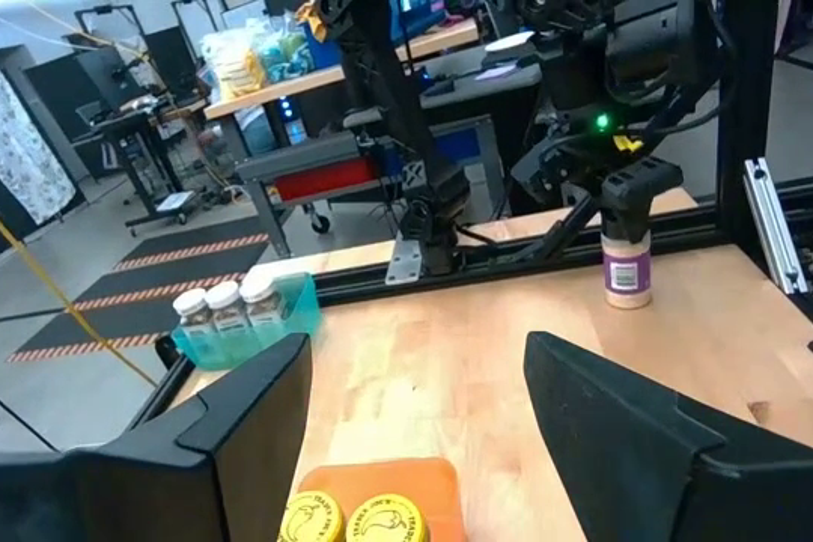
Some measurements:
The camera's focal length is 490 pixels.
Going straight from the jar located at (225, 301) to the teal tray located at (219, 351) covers 0.078 m.
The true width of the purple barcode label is 0.046 m.
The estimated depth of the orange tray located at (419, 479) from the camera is 0.371 m.
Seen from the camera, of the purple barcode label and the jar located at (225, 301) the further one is the jar.
